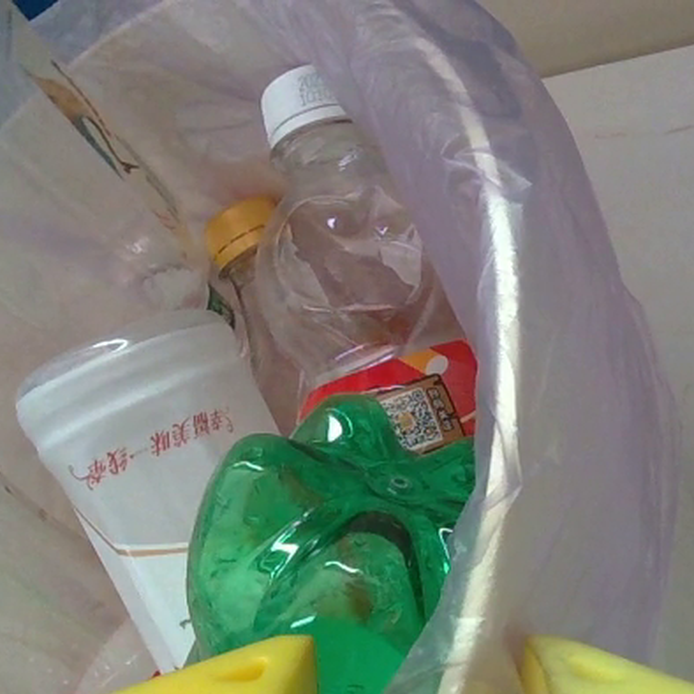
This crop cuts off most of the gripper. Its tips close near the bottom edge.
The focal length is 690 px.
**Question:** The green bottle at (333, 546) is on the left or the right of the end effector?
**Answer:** left

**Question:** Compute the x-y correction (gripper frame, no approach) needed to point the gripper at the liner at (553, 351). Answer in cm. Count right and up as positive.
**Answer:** +2, +4

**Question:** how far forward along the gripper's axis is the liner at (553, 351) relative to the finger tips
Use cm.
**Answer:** 2

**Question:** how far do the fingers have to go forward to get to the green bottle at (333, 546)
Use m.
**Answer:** 0.03

